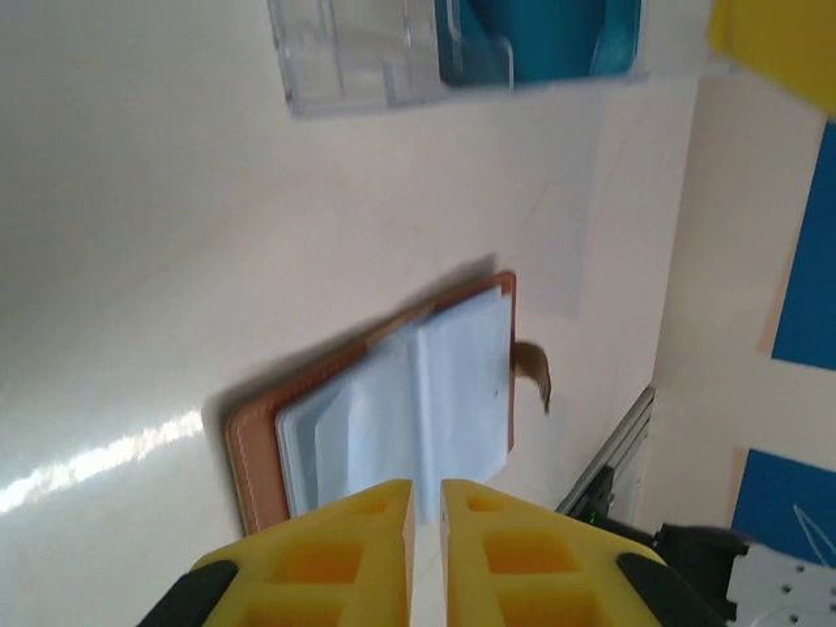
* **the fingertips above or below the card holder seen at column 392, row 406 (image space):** Below.
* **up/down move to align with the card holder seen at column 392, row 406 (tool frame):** Down by 1.8 in.
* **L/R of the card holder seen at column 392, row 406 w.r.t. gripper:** Left.
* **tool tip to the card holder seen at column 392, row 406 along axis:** 3.7 in.
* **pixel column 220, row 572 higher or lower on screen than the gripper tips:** Lower.
